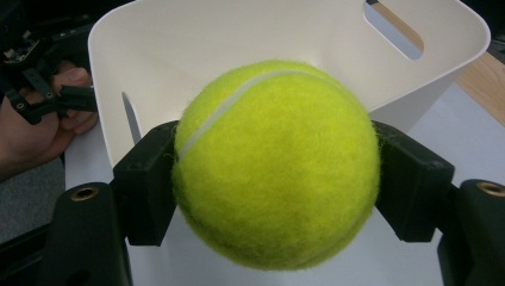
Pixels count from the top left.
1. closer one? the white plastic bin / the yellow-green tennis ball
the yellow-green tennis ball
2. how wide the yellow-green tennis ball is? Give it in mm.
63mm
